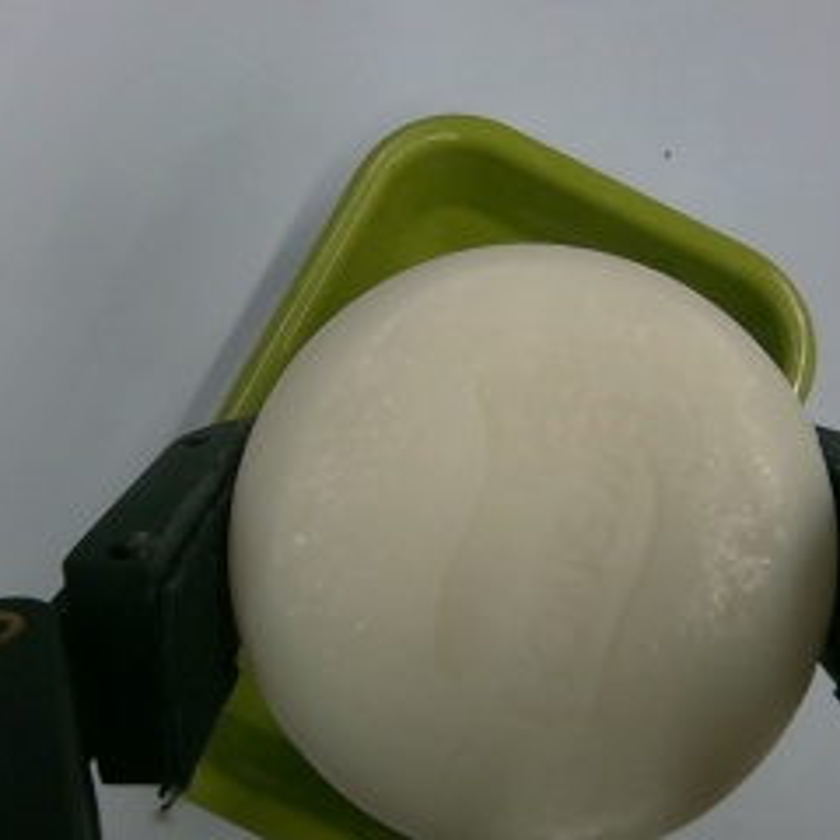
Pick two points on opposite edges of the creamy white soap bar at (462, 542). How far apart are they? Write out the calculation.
Real size: about 6.1 cm
Edges: (232, 542), (834, 542)
Size in the image = 834 - 232 = 602 px
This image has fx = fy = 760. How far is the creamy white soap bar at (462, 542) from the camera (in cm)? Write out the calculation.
Depth = focal length * real size / size in the image = 760 * 6.1 / 602 = 7.7 cm
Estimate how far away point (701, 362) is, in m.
0.075
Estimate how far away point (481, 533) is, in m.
0.072
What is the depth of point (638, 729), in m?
0.071
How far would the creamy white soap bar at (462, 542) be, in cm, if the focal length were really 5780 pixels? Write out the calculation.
Depth = focal length * real size / size in the image = 5780 * 6.1 / 602 = 58.6 cm
